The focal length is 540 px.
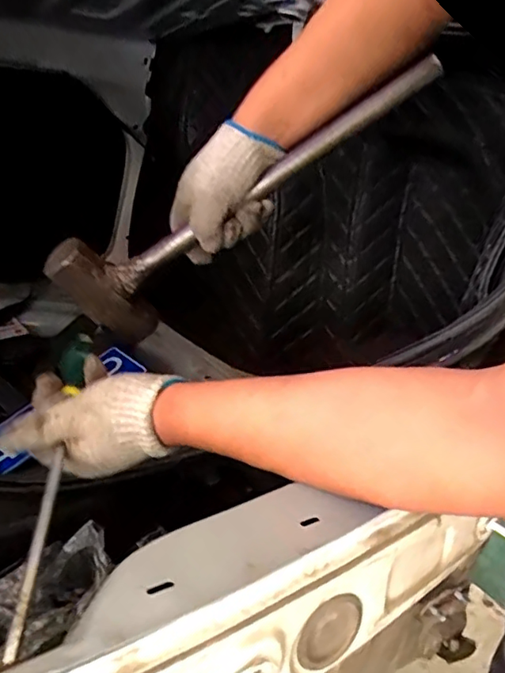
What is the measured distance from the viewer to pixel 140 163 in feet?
3.781

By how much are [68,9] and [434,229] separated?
61.8 cm

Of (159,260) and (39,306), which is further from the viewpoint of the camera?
(39,306)

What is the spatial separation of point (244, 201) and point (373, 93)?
6.19 inches

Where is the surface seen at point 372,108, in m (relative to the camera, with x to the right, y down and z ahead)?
(0.114, -0.217, 0.515)

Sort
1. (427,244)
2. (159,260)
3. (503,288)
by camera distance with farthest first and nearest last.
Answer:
(427,244) > (159,260) > (503,288)

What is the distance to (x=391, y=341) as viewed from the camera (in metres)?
0.874

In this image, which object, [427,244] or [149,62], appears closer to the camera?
[427,244]

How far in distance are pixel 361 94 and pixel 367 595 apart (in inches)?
16.98

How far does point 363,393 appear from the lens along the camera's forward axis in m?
0.358

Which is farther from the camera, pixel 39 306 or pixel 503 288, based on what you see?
pixel 39 306

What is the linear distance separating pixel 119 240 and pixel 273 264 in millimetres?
589

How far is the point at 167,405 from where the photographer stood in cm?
40.7

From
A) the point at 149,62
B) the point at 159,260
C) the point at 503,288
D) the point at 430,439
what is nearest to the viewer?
the point at 430,439

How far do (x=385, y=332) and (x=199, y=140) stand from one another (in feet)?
1.633

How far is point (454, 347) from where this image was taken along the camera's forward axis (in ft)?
1.573

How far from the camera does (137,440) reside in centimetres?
41.0

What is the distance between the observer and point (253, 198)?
0.541 meters

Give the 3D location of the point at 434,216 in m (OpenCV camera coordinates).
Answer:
(0.275, -0.181, 0.813)

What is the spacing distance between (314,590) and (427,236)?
0.659m

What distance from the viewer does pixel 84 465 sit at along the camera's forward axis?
0.418 meters

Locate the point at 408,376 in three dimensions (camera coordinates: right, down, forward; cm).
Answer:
(10.3, 2.6, 35.6)

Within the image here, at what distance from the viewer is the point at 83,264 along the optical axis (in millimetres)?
564
